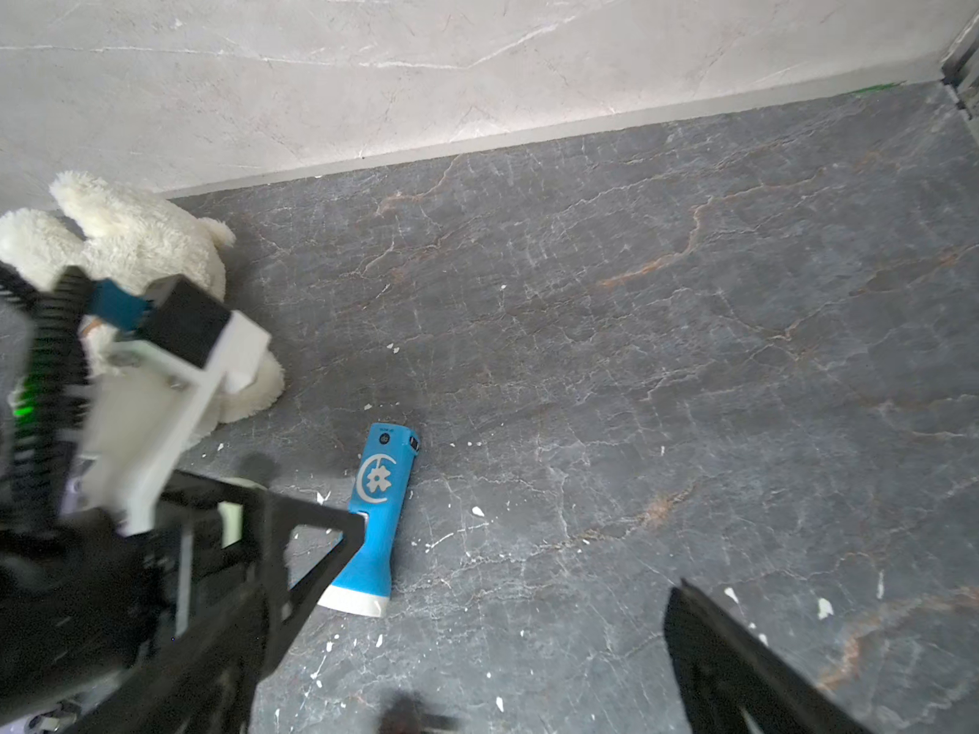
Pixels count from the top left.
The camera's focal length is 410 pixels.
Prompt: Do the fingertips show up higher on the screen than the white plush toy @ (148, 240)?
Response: no

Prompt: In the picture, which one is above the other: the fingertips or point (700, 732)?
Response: the fingertips

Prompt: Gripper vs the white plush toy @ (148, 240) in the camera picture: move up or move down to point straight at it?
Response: up

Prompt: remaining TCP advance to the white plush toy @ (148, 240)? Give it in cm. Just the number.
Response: 28.9

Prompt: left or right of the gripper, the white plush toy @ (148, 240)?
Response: left

